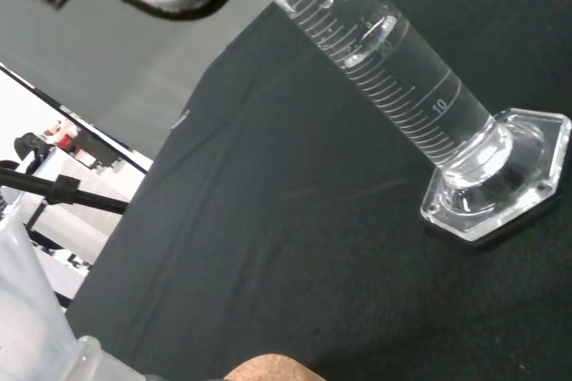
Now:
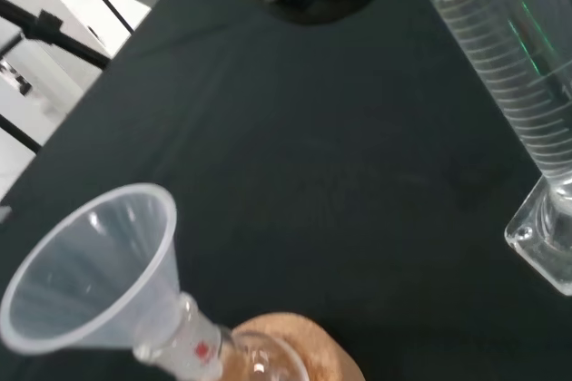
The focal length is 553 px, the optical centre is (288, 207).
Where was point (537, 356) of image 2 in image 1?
[552, 314]
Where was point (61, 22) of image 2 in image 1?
[79, 181]
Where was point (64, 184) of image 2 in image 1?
[87, 323]
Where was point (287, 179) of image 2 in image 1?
[271, 235]
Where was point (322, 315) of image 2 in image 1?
[314, 357]
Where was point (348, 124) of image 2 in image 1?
[320, 164]
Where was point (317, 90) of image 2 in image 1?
[291, 147]
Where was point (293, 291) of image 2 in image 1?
[284, 343]
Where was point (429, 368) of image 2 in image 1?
[433, 374]
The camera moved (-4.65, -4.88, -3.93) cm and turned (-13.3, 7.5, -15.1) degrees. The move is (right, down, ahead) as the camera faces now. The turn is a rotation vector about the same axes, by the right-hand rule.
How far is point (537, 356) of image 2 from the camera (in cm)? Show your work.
Same point in image 1: (552, 314)
Lens distortion: small
With the camera's turn undone = (552, 314) rotated by (13.3, -7.5, 15.1) degrees = (445, 234)
Disparity in y = 234 - 356 = -122 px
Pixels from centre = 234 - 207 = 27 px
Depth = (focal length * move down - pixels from centre * move ahead) / disparity = (553 * (-4.88) - 27 * (-3.93)) / (-122) = (-2698.64 - (-106.11)) / (-122) = -2592.53 / (-122) = 21.3 cm
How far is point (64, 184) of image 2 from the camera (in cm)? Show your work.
Same point in image 1: (87, 323)
Lens distortion: small
With the camera's turn undone = (87, 323) rotated by (13.3, -7.5, 15.1) degrees = (-4, 129)
Disparity in x = -4 - 64 = -68 px
Pixels from centre = -4 - 288 = -292 px
Depth = (focal length * move right - pixels from centre * move ahead) / disparity = (553 * (-4.65) - (-292) * (-3.93)) / (-68) = (-2571.45 - 1147.56) / (-68) = -3719.01 / (-68) = 54.7 cm
